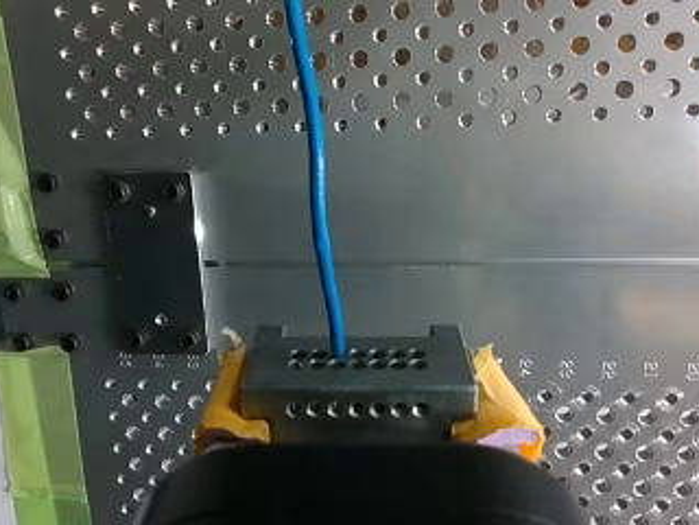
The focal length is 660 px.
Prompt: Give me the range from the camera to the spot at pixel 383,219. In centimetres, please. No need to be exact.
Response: 33 cm

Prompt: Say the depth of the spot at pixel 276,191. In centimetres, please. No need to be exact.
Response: 34 cm

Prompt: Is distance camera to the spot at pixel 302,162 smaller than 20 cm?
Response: No

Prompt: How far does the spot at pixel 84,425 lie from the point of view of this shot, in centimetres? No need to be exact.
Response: 38 cm

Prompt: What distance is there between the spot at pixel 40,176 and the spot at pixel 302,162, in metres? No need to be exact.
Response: 0.14 m

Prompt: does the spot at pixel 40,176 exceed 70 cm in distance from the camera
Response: No

